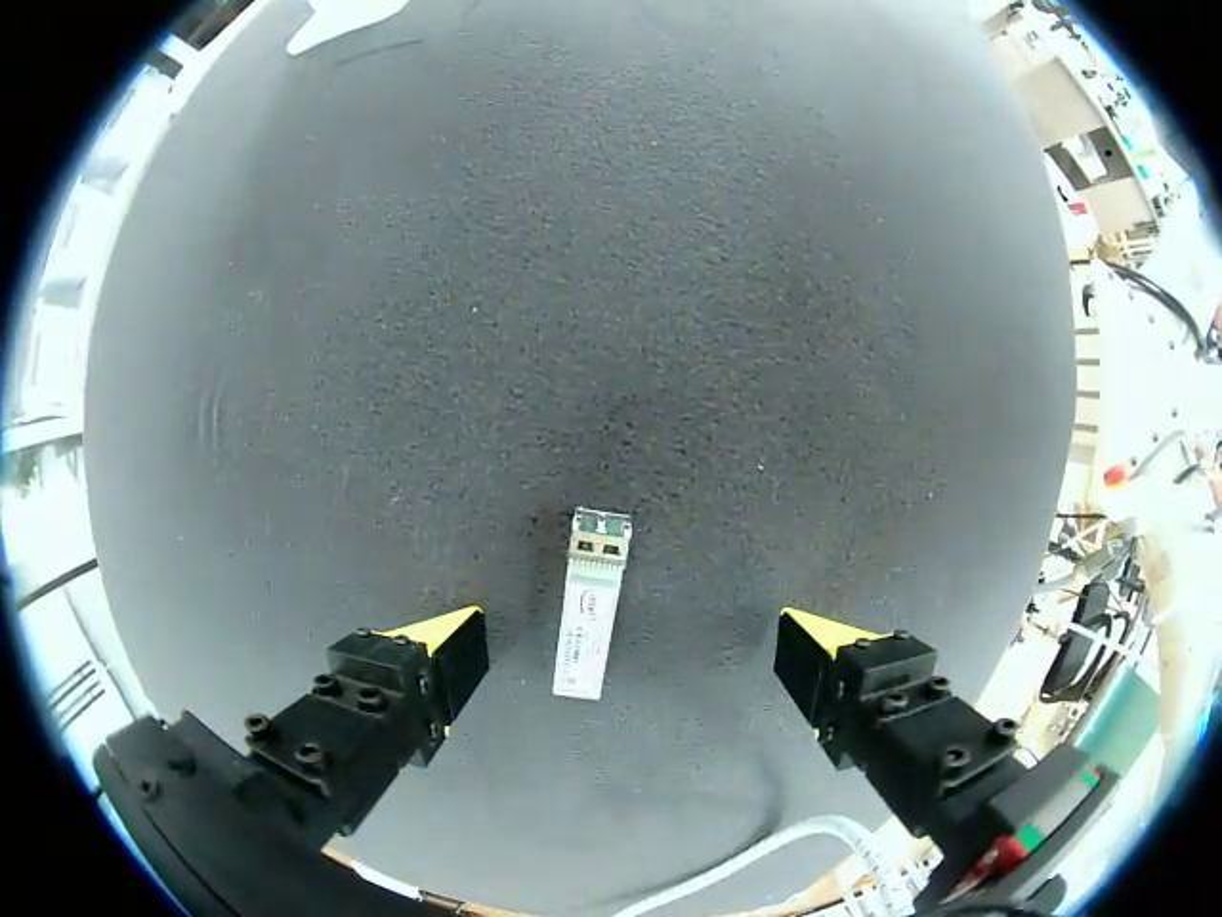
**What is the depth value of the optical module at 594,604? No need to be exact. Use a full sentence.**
Measured from the camera, the optical module at 594,604 is 10 centimeters away.

